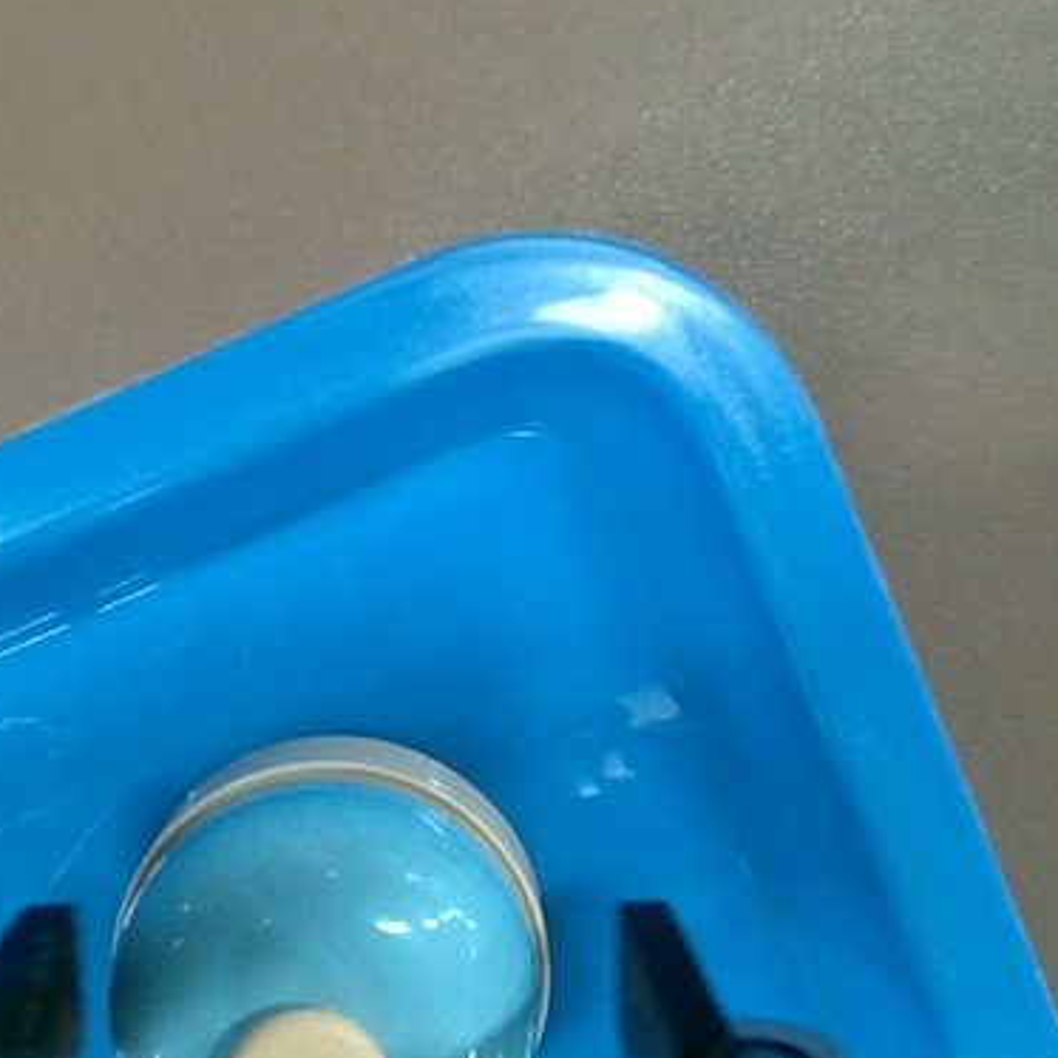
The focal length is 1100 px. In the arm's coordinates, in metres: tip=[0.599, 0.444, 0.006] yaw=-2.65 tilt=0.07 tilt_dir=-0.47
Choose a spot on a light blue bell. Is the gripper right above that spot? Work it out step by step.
Light blue bell: pixel (355, 846)
Spot straight below the gripper: (345, 937)
Error right in the picture ≈ 0.005 m
Error up in the picture ≈ 0.021 m
Picture right, in the arm's axes = (cos(yaw), sin(yaw)) = (cos(-2.65), sin(-2.65)) = (-0.882, -0.472)
Picture up, in the arm's axes = (-sin(yaw), cos(yaw)) = (0.472, -0.882)
Move = error right × picture right + error up × picture up = 0.005 × (-0.882, -0.472) + 0.021 × (0.472, -0.882) = (0.006, -0.021) m
New position = tip + move = (0.599, 0.444) + (0.006, -0.021) = (0.605, 0.423) m
Length of the move = √(0.006² + (-0.021)²) = 0.022 m
Lined up (within 0.02 m)? 0.022 ≥ 0.02, so no
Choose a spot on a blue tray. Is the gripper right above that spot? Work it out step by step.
Blue tray: pixel (781, 506)
Spot straight below the gripper: (345, 937)
Error right in the picture ≈ 0.058 m
Error up in the picture ≈ 0.064 m
Picture right, in the arm's axes = (cos(yaw), sin(yaw)) = (cos(-2.65), sin(-2.65)) = (-0.882, -0.472)
Picture up, in the arm's axes = (-sin(yaw), cos(yaw)) = (0.472, -0.882)
Move = error right × picture right + error up × picture up = 0.058 × (-0.882, -0.472) + 0.064 × (0.472, -0.882) = (-0.021, -0.084) m
New position = tip + move = (0.599, 0.444) + (-0.021, -0.084) = (0.578, 0.360) m
Length of the move = √((-0.021)² + (-0.084)²) = 0.087 m
Lined up (within 0.02 m)? 0.087 ≥ 0.02, so no
